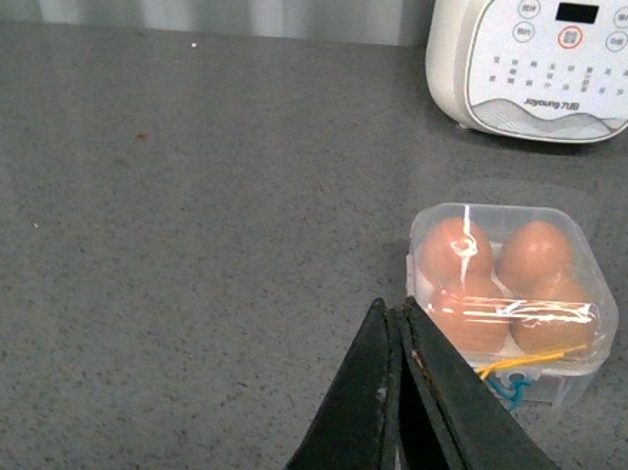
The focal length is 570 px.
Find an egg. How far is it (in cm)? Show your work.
Position in the image: (537, 252)
Edge pixels: (498, 266), (568, 240)
Size in the image = √((568 - 498)² + (266 - 240)²) = 75 px
True size ≈ 4.1 cm
Distance = focal length · true size / size in the image = 570 · 4.1 / 75 = 31.2 cm
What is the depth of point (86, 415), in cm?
28.2
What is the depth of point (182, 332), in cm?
32.9
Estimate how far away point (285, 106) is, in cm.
58.5
